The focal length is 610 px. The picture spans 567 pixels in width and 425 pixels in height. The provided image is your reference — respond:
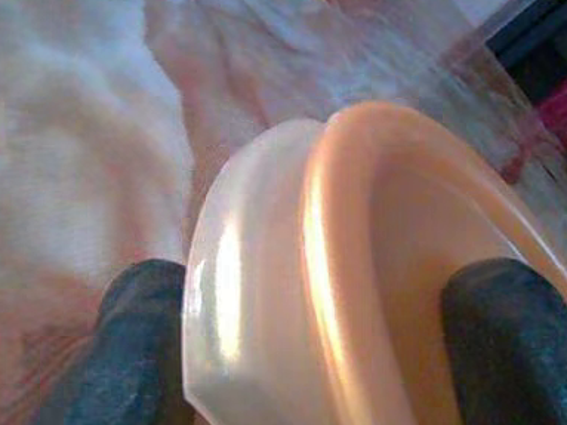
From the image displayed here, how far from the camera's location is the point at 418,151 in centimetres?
12.4

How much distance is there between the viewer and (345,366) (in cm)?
6.5

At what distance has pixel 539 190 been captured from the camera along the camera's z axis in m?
0.46

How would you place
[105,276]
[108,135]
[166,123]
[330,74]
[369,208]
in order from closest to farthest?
[369,208] < [105,276] < [108,135] < [166,123] < [330,74]

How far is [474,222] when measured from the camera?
0.14m

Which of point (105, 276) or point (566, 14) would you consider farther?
point (566, 14)

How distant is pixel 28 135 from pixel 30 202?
0.02 m

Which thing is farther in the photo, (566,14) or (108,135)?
(566,14)

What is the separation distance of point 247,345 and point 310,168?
0.03 meters

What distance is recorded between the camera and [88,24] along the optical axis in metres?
0.19

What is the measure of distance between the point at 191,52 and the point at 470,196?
12.4 centimetres

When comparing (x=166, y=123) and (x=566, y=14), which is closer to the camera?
(x=166, y=123)

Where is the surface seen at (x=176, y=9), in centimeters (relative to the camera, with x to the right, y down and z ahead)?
(-4.1, -7.7, 23.5)

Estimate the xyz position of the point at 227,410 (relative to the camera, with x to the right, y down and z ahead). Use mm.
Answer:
(-6, 22, 65)

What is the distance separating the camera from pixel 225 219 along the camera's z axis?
3.25 inches

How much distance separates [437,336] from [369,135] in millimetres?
37

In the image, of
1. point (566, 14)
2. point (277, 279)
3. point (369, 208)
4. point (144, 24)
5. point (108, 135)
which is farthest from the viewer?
point (566, 14)

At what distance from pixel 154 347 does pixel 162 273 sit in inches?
1.13

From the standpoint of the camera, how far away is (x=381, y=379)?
0.07 meters

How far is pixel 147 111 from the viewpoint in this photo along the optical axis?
18.3 cm

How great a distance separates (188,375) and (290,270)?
1.8cm

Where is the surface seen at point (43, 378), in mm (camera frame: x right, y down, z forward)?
(-46, 32, 112)

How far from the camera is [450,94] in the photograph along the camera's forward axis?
0.44 m
